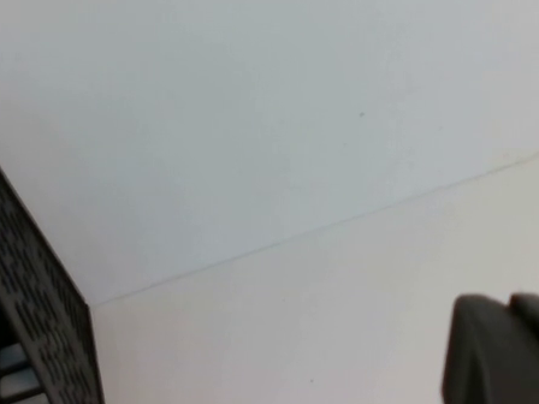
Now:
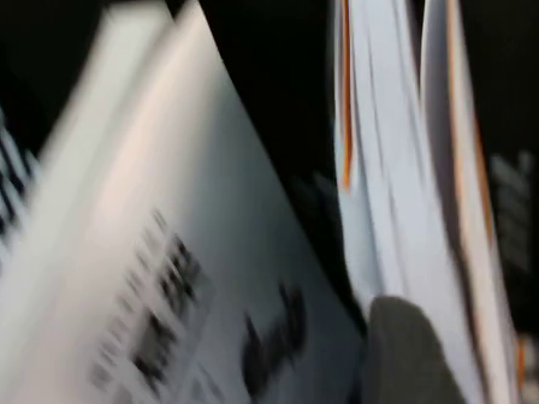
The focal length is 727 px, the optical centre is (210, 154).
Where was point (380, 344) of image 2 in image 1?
on the gripper
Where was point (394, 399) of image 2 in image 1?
on the gripper
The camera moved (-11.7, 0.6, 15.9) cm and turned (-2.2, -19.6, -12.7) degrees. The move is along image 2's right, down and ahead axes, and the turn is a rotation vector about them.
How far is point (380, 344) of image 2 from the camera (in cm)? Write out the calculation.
Match in image 1: it moves with the camera, so can't triangulate
Depth by eye ≈ 9.7 cm
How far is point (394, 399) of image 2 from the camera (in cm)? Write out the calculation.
Match in image 1: it moves with the camera, so can't triangulate
Depth by eye ≈ 8.4 cm
